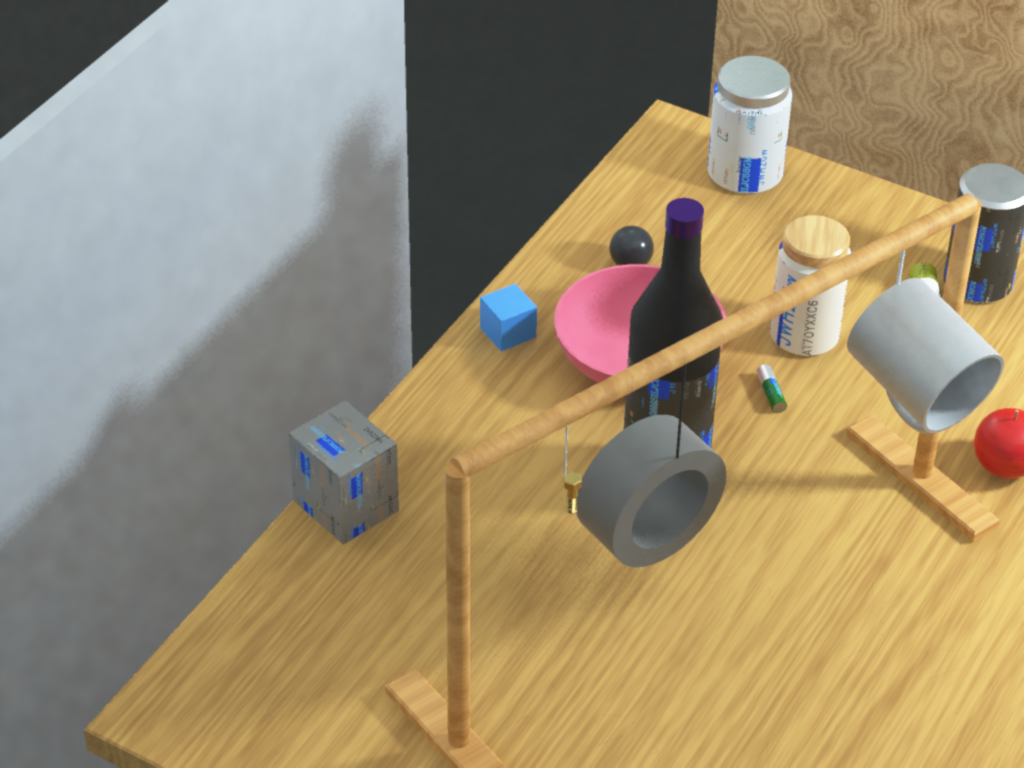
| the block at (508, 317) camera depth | 7.3 feet |
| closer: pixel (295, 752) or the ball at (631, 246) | pixel (295, 752) |
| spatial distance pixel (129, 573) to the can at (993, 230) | 3.2 feet |
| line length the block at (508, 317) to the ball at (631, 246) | 0.5 feet |
